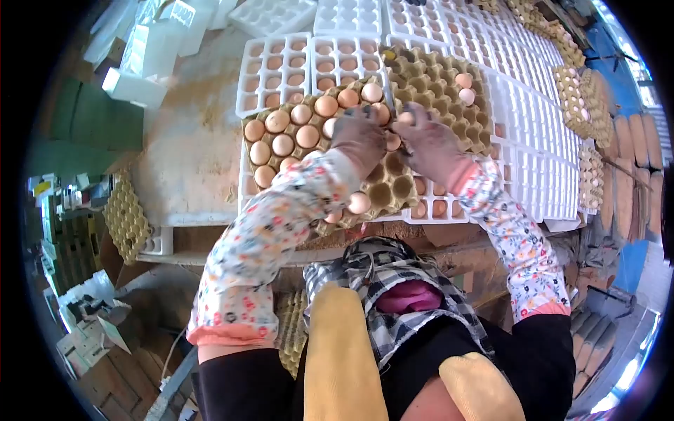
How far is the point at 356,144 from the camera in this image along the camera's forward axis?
28.4cm

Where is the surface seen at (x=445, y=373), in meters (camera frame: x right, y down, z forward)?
(0.086, 0.148, 0.146)

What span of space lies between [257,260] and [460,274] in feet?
5.191

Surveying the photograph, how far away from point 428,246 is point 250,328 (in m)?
0.572

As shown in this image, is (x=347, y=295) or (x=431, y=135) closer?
(x=347, y=295)

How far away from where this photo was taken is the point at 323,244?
2.246ft

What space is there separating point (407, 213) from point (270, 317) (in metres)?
0.391

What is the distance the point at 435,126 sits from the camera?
0.284 metres

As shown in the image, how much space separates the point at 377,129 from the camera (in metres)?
0.300

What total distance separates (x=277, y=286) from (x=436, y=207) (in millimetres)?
1096

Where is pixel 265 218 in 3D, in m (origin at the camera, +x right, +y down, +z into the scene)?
(-0.092, 0.005, 0.213)

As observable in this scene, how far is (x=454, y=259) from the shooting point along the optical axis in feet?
4.878

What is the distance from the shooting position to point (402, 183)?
420mm

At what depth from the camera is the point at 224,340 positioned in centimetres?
13.5

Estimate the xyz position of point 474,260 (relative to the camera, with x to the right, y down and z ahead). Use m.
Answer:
(1.000, 0.385, 1.539)

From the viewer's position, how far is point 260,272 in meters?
0.197

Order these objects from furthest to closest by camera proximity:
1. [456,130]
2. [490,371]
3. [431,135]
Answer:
1. [456,130]
2. [431,135]
3. [490,371]

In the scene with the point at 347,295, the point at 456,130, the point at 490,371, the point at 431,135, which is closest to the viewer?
the point at 490,371

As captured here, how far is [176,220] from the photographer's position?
1.654ft

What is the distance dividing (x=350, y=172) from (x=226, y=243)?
172 mm

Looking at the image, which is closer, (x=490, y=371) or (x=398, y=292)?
(x=490, y=371)

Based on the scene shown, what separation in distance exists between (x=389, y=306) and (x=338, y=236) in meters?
0.462

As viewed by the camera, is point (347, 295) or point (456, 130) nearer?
point (347, 295)
